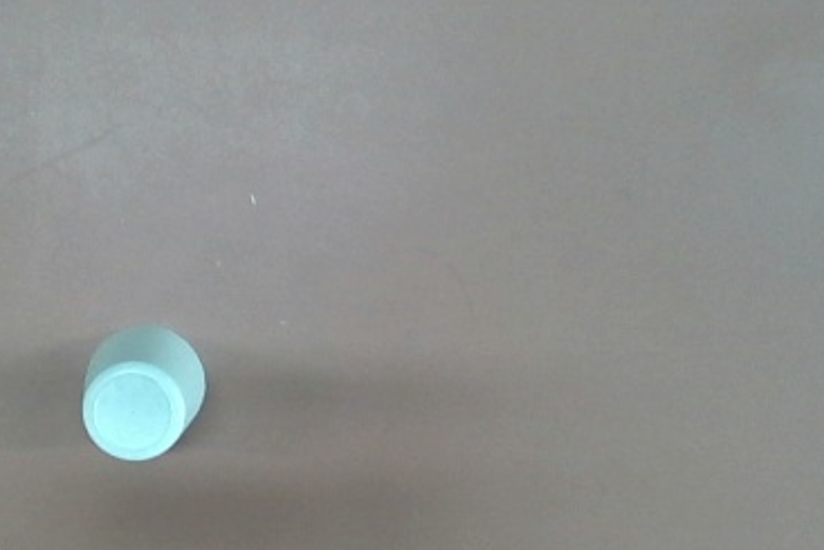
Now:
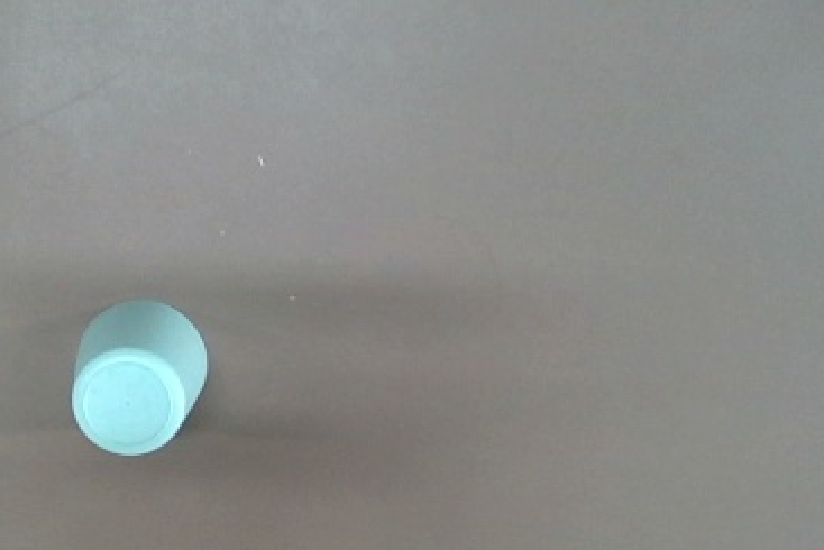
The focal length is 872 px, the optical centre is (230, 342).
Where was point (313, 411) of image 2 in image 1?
[302, 428]
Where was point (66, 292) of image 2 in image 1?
[76, 318]
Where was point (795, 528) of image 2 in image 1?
[753, 536]
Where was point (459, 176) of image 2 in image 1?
[431, 211]
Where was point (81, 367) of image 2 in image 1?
[91, 379]
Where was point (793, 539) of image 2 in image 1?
[751, 547]
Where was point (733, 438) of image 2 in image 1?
[690, 451]
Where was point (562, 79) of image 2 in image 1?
[520, 126]
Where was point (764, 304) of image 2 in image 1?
[712, 326]
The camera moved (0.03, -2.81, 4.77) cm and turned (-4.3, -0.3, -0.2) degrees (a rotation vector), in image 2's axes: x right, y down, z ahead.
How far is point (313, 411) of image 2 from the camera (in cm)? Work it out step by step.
In image 1: (302, 428)
Lens distortion: small
With the camera's turn undone = (302, 428) rotated by (4.3, 0.3, 0.2) degrees = (306, 363)
Disparity in y = 363 - 411 = -48 px
Pixels from centre = 363 - 342 = 21 px
Depth = (focal length * move down - pixels from centre * move ahead) / disparity = (872 * (-2.81) - 21 * 4.77) / (-48) = (-2450.32 - 100.17) / (-48) = -2550.49 / (-48) = 53.1 cm
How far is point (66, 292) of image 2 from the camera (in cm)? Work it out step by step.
In image 1: (76, 318)
Lens distortion: small
With the camera's turn undone = (76, 318) rotated by (4.3, 0.3, 0.2) degrees = (80, 252)
Disparity in y = 252 - 292 = -40 px
Pixels from centre = 252 - 342 = -90 px
Depth = (focal length * move down - pixels from centre * move ahead) / disparity = (872 * (-2.81) - (-90) * 4.77) / (-40) = (-2450.32 - (-429.3)) / (-40) = -2021.02 / (-40) = 50.5 cm
